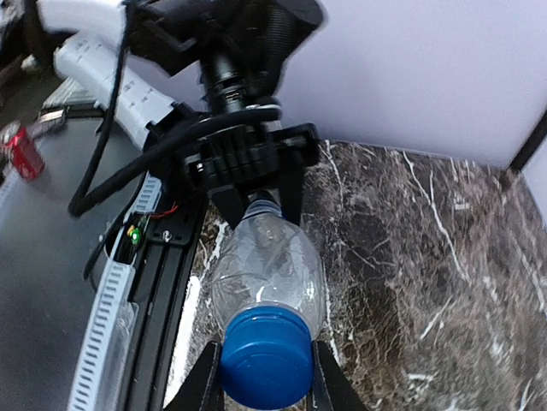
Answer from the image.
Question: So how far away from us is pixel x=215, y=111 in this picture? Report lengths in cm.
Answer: about 22.1cm

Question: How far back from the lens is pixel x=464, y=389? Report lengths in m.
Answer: about 0.278m

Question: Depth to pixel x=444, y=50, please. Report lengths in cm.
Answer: about 40.4cm

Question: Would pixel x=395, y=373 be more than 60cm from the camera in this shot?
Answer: nope

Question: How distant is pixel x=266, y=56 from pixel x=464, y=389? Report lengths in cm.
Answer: about 45.2cm

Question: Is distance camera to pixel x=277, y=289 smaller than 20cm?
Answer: yep

